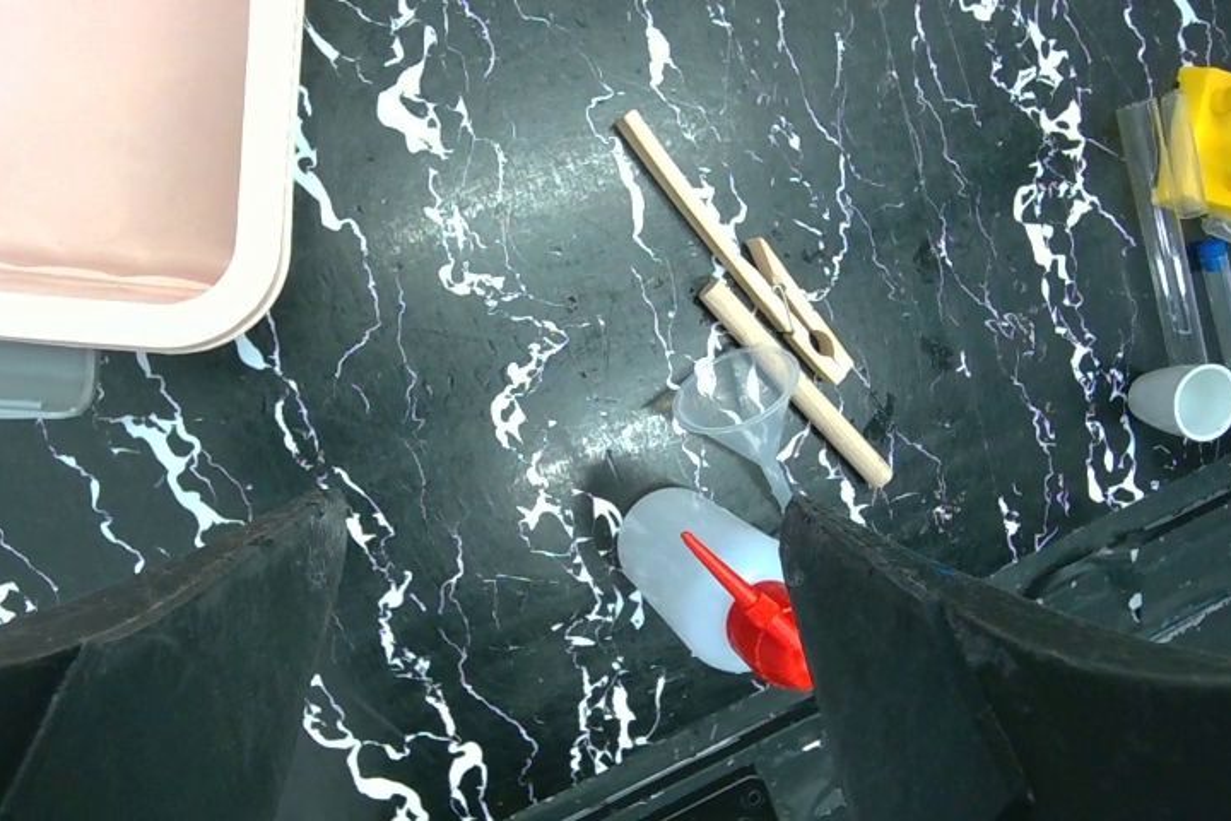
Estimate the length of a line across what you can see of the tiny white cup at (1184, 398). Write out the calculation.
Actual size ≈ 4.3 cm
Edge pixels: (1184, 365), (1184, 437)
Apparent size = 437 − 365 = 72 px
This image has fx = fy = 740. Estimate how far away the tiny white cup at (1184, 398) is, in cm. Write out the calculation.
Distance = focal length × actual size ÷ apparent size = 740 × 4.3 ÷ 72 = 44.2 cm
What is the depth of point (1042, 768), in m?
0.07
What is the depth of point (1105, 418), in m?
0.45
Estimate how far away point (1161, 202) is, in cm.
43.9
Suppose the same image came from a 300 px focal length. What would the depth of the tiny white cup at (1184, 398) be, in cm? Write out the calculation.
Distance = focal length × actual size ÷ apparent size = 300 × 4.3 ÷ 72 = 17.9 cm
